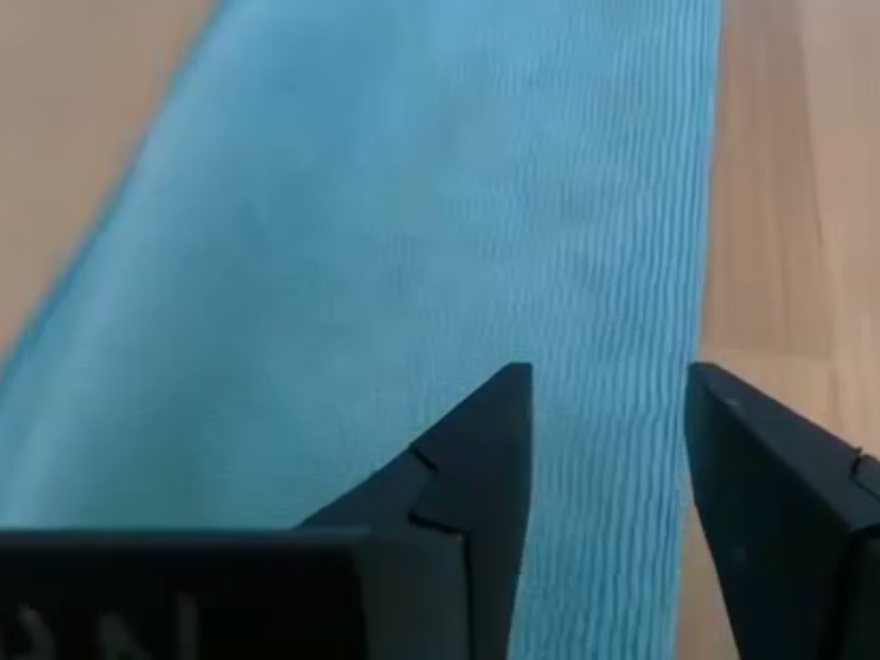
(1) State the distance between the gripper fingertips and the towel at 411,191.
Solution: 8.2 cm
